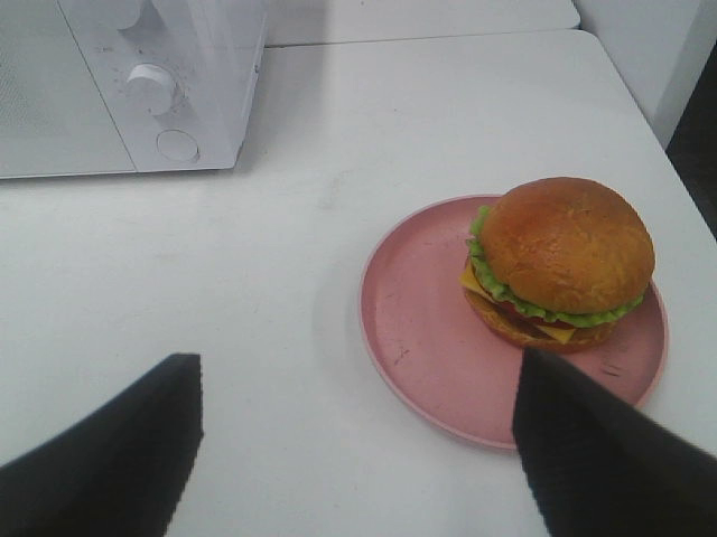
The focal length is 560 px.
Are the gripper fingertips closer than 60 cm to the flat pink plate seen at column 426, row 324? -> Yes
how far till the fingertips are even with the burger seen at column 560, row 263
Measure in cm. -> The approach-axis offset between the TCP and the burger seen at column 560, row 263 is 20.6 cm.
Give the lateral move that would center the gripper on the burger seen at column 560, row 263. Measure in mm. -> The sideways correction needed to align the end effector with the burger seen at column 560, row 263 is 125 mm right.
